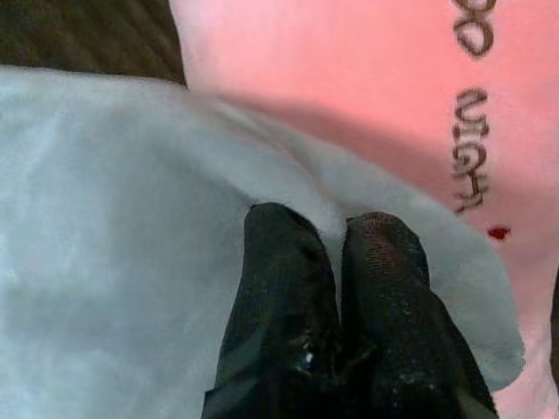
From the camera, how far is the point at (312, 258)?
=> Approximately 7.1 centimetres.
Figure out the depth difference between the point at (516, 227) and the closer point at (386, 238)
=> Approximately 13.1 centimetres.
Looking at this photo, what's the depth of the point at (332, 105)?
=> Approximately 17.0 centimetres.
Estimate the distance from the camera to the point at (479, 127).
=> Approximately 17.8 centimetres.
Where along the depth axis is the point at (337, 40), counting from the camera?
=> Approximately 17.6 centimetres.
